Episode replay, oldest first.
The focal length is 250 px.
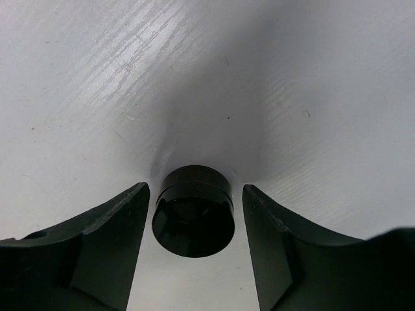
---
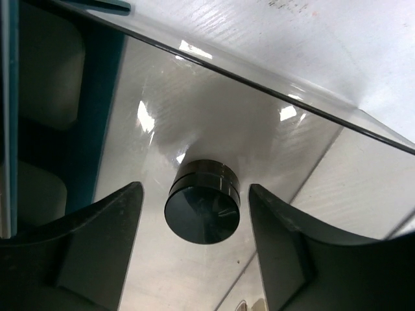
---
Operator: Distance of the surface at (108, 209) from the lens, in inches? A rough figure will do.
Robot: 4 in.
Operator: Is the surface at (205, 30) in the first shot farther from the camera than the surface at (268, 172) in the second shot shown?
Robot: No.
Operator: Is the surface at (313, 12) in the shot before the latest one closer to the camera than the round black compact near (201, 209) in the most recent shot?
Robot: Yes.
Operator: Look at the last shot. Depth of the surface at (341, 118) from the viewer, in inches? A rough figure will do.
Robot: 6 in.
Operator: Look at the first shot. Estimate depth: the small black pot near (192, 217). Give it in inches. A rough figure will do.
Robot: 5 in.
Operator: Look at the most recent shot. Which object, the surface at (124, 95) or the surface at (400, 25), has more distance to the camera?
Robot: The surface at (124, 95).
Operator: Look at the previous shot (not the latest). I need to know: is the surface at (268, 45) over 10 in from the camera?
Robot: No.
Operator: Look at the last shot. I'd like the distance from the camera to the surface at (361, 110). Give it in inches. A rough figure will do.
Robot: 6 in.
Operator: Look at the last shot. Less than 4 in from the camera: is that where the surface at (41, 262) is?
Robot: Yes.
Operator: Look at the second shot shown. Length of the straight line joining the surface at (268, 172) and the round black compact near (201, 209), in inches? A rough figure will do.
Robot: 2 in.
